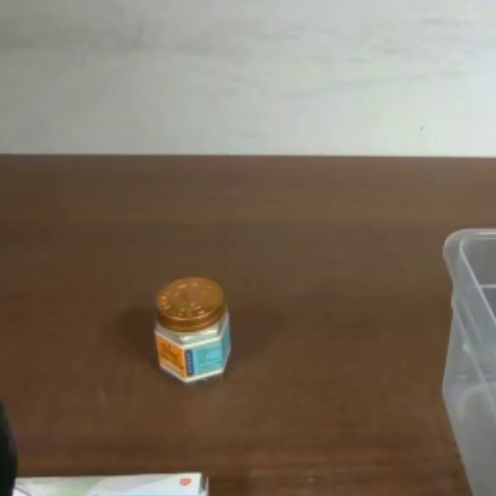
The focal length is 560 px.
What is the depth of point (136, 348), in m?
0.361
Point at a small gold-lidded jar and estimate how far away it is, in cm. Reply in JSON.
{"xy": [193, 316], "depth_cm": 31.8}
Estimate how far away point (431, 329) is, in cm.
38.1
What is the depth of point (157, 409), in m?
0.318
